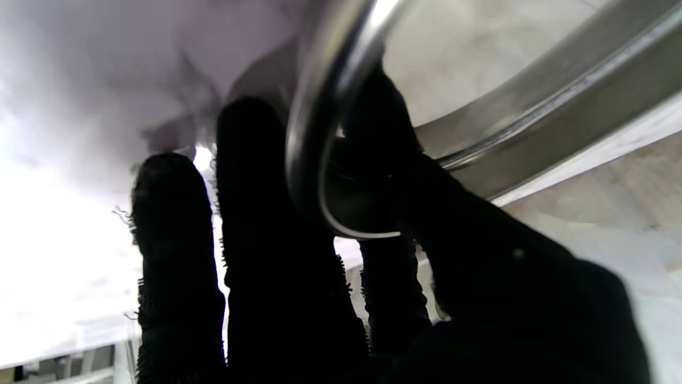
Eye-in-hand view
The surface at (179, 63) and the surface at (97, 326): which one is nearer to the camera? -> The surface at (179, 63)
Estimate the distance between the camera and the surface at (24, 222). (in inches) -> 3.3 inches
Pick the nearer of the surface at (619, 212) and the surface at (186, 129). -> The surface at (186, 129)
What's the distance between the surface at (120, 212) and the surface at (186, 129)? (in inches) -> 1.9 inches
Range to the surface at (137, 155)? (in inches) -> 3.0 inches
